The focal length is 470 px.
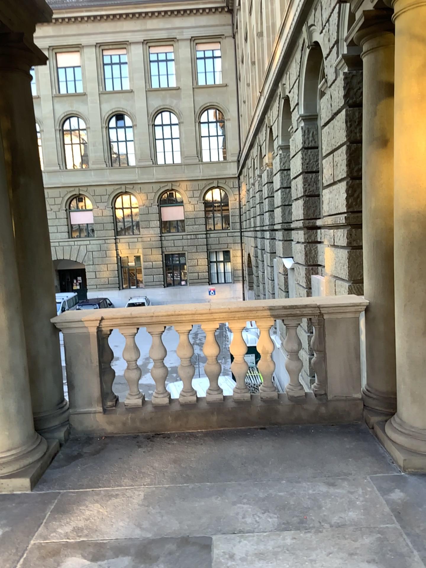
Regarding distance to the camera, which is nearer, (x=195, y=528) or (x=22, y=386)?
(x=195, y=528)

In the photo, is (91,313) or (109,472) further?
(91,313)

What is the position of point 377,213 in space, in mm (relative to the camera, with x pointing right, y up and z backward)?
(1257, 493, -3588)

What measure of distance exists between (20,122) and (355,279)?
9.59 feet

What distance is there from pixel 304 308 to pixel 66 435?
2156 mm

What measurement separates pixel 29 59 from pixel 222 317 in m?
2.50

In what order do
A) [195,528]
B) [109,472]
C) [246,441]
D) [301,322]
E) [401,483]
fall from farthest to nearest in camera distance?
[301,322] > [246,441] > [109,472] > [401,483] > [195,528]

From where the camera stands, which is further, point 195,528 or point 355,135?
point 355,135

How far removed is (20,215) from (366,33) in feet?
9.66

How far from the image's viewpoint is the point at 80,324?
3697mm

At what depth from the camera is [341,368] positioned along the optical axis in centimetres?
382

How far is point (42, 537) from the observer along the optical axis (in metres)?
2.56

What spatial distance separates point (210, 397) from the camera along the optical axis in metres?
3.90

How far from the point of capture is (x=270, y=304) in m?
3.83

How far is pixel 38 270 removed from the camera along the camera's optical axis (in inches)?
147

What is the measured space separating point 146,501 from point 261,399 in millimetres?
1364

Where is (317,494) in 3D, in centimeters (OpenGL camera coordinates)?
(62, -129, -279)

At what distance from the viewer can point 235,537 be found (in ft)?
8.07

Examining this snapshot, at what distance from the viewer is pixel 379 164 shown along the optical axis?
3434 millimetres

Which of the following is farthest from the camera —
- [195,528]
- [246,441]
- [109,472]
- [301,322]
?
[301,322]

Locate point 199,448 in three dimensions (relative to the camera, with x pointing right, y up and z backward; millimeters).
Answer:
(-92, -1264, -3494)

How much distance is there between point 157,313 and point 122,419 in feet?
2.99

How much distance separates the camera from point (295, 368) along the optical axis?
12.9 feet
